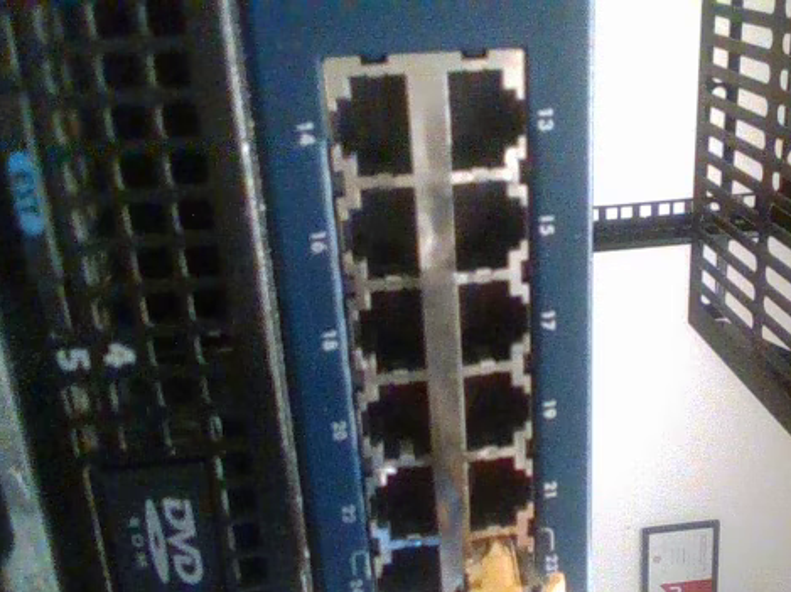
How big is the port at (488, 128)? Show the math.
Physical size ≈ 1.2 cm
Opposite edges: (485, 71), (490, 166)
Apparent size = sqrt((490 - 485)^2 + (166 - 71)^2) = 95 px
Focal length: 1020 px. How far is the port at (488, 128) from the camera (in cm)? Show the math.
Depth = focal length * physical size / apparent size = 1020 * 1.2 / 95 = 12.9 cm
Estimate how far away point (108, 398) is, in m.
0.132
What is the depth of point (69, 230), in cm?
12.3
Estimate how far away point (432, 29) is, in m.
0.131
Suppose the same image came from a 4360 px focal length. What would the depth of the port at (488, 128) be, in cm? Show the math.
Depth = focal length * physical size / apparent size = 4360 * 1.2 / 95 = 55.1 cm
